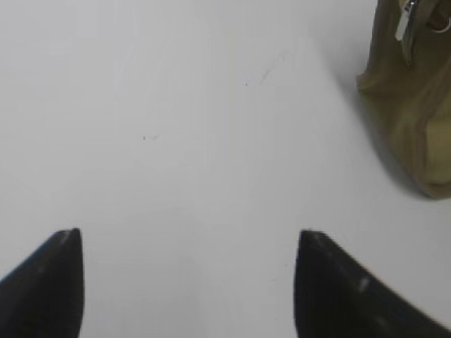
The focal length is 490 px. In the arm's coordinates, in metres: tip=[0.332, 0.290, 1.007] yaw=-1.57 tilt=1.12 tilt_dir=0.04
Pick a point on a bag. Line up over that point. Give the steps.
Bag: pixel (446, 90)
Where the gripper would land: below the picture
Gap right in the picture ≈ 0.180 m
Gap up in the picture ≈ 0.215 m
Picture right, in the arm's axes = (cos(yaw), sin(yaw)) = (cos(-1.57), sin(-1.57)) = (0.001, -1.000)
Picture up, in the arm's axes = (-sin(yaw), cos(yaw)) = (1.000, 0.001)
Move = gap right · picture right + gap up · picture up = 0.180 · (0.001, -1.000) + 0.215 · (1.000, 0.001) = (0.215, -0.180) m
New position = tip + move = (0.332, 0.290) + (0.215, -0.180) = (0.547, 0.110) m
Distance to move = √(0.215² + (-0.180)²) = 0.280 m
Lined up before the move (within 0.02 m)? 0.280 ≥ 0.02, so no
